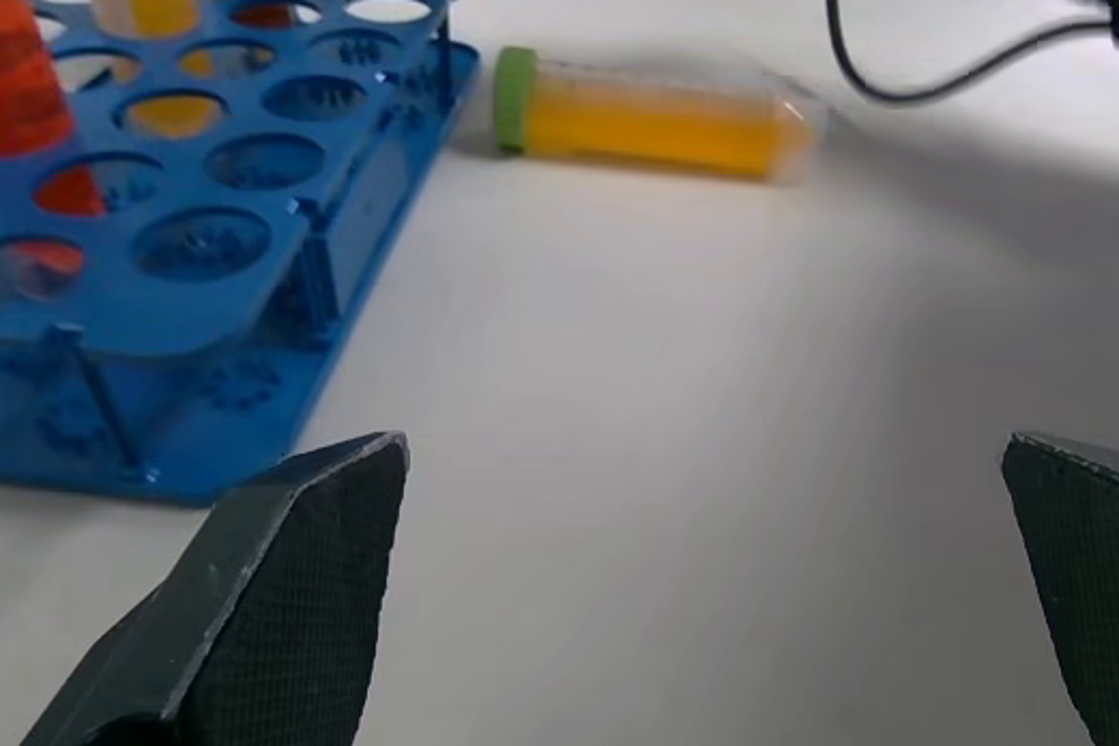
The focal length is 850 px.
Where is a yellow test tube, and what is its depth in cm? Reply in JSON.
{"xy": [561, 110], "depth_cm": 29.8}
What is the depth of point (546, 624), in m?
0.171
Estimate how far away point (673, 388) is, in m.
0.226
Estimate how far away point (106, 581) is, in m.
0.171
